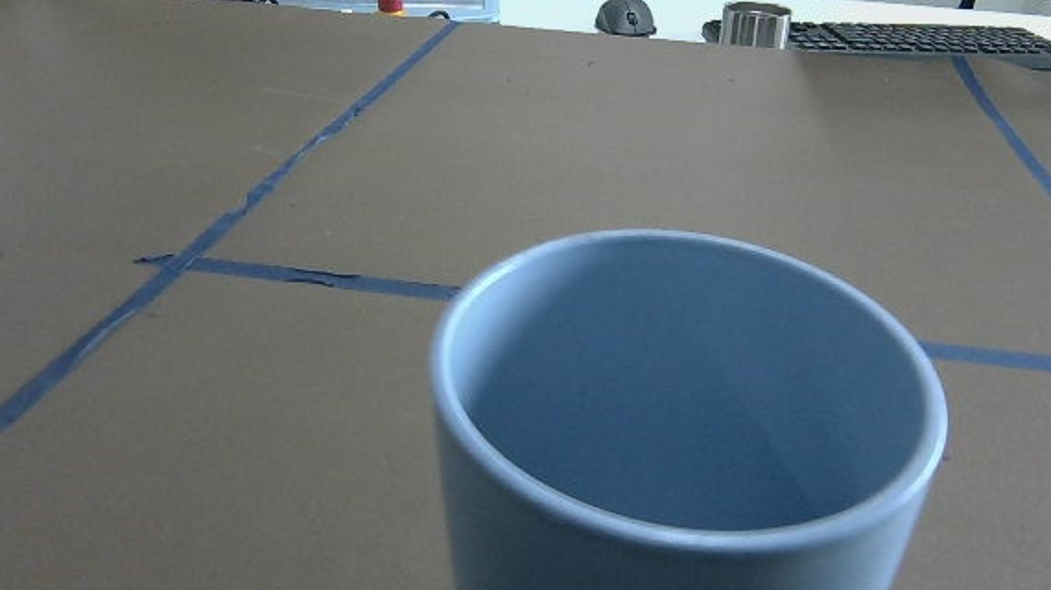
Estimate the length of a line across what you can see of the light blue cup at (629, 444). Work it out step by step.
Physical span ≈ 6.9 cm
Opposite edges: (439, 444), (943, 444)
Span in the image = 943 - 439 = 504 px
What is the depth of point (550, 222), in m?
0.401
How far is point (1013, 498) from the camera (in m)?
0.256
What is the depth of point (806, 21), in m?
1.171
